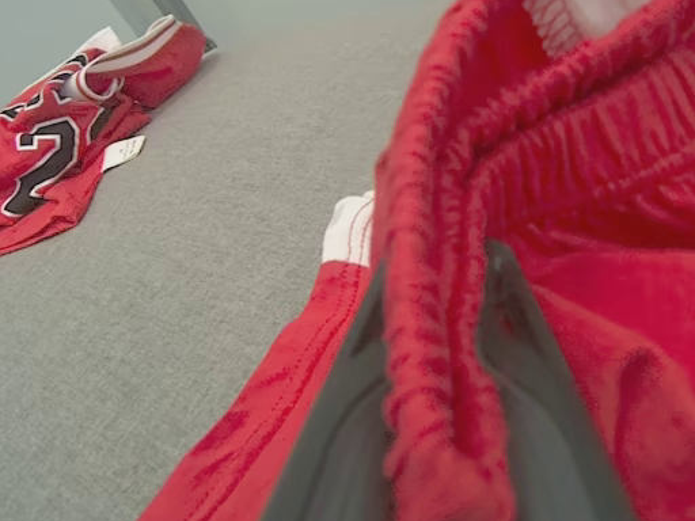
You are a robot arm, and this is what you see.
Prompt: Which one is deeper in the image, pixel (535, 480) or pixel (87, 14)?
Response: pixel (87, 14)

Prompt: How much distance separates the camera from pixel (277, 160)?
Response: 35.2 centimeters

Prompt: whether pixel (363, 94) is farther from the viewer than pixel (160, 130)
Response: no

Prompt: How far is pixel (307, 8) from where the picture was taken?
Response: 91.9 centimeters

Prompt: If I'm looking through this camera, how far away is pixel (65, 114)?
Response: 47.5 centimeters

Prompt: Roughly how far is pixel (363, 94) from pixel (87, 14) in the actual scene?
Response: 74.7 centimeters

